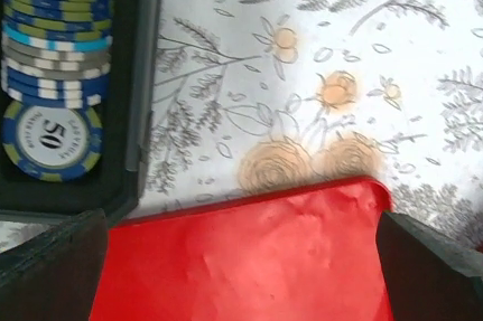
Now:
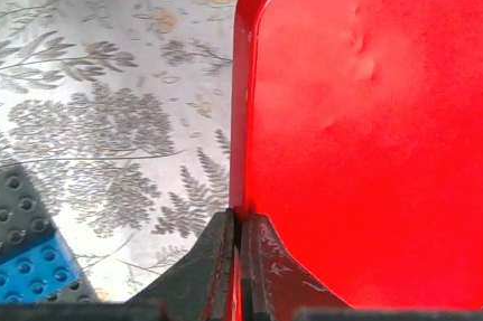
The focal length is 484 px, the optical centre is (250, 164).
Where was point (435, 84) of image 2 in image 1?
out of view
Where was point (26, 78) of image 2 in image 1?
hidden
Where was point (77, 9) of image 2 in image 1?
hidden
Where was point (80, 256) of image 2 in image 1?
out of view
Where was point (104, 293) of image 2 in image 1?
out of view
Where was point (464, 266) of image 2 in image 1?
out of view
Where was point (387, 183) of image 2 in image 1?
out of view
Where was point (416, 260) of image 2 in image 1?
out of view
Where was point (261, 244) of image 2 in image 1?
on the gripper
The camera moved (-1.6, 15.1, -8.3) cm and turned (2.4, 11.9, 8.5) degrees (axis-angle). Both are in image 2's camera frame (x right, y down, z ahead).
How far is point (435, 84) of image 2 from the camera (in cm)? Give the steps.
Same point in image 1: out of view, so can't triangulate
Depth ≈ 15.1 cm
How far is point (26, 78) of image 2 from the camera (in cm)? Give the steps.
Same point in image 1: hidden, so can't triangulate
Depth ≈ 31.0 cm
